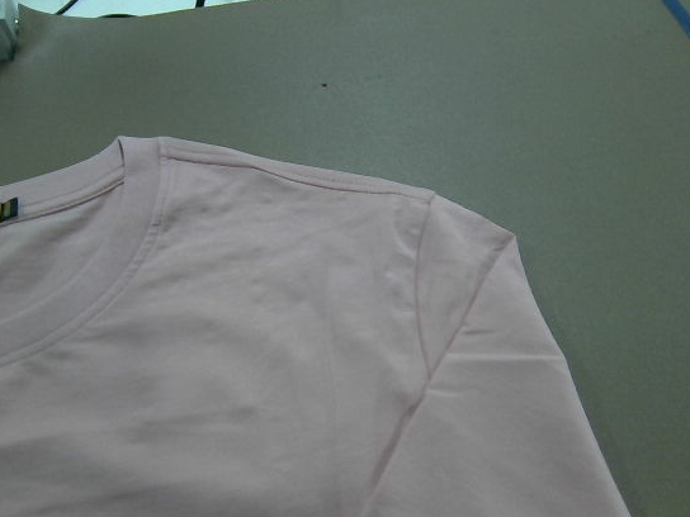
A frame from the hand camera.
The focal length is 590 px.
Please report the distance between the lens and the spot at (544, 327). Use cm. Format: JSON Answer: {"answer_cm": 24.6}
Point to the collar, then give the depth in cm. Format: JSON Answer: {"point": [69, 290], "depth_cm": 24.4}
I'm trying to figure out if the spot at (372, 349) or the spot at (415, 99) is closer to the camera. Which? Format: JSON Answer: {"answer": "spot at (372, 349)"}
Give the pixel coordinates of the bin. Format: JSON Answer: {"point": null}
